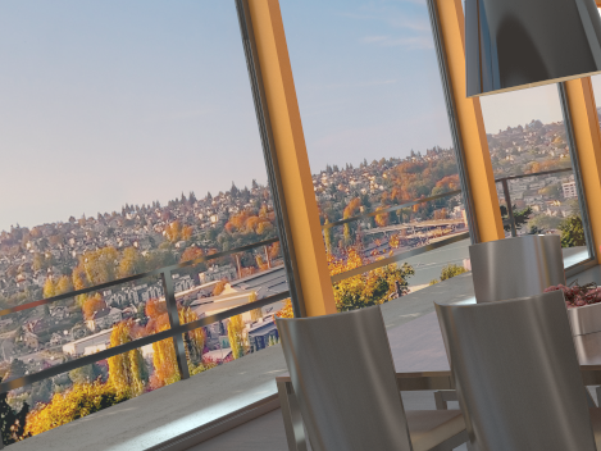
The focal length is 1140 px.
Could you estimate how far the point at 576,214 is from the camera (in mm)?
10476

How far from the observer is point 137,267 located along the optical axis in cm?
655

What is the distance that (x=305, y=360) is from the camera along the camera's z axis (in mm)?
3909

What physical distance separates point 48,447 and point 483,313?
3308 mm

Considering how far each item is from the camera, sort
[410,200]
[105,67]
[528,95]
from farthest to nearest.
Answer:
[528,95] > [410,200] > [105,67]

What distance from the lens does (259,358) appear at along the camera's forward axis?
720cm

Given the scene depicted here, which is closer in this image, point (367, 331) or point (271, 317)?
point (367, 331)

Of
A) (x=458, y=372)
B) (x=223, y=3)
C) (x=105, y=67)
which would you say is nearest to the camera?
(x=458, y=372)

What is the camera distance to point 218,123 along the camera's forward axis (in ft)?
23.4

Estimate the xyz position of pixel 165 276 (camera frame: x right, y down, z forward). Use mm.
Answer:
(-765, 286, 6700)

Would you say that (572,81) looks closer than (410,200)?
No

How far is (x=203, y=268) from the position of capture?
6921 mm

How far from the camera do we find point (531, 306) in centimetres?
334

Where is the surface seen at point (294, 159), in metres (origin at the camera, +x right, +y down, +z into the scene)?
(-0.04, -0.43, 7.36)

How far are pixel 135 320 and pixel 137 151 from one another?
96 centimetres

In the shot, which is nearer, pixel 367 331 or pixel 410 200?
pixel 367 331

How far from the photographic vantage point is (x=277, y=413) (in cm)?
708

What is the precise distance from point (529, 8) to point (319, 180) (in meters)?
4.08

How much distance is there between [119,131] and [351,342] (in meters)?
3.12

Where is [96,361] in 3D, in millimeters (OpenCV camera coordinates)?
(-1076, 722, 6290)

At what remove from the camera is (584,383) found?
11.4ft

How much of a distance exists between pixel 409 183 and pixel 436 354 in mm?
4535

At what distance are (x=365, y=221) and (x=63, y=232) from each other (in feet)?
8.42
